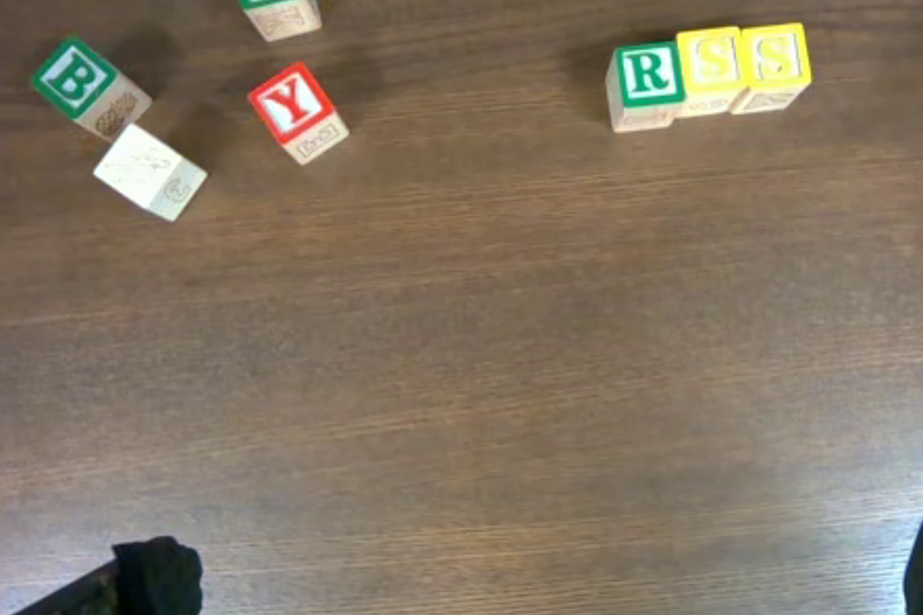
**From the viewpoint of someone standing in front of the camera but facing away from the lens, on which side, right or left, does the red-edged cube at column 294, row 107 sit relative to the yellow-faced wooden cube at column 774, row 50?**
Left.

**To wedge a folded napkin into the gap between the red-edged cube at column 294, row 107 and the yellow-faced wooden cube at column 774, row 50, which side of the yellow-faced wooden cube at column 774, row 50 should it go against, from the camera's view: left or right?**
Left.

